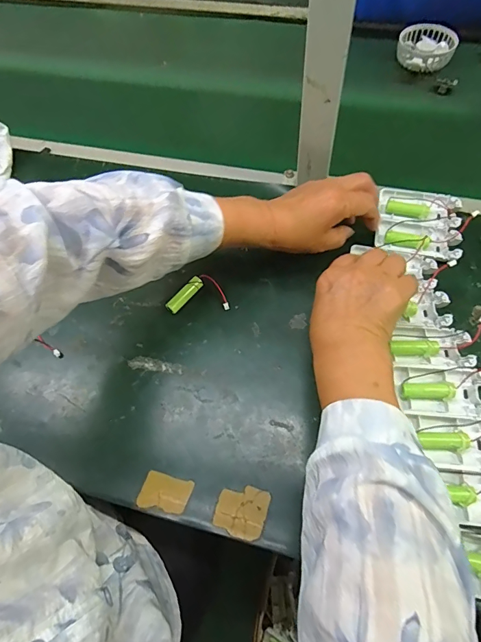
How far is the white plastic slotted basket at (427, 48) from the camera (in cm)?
63.4
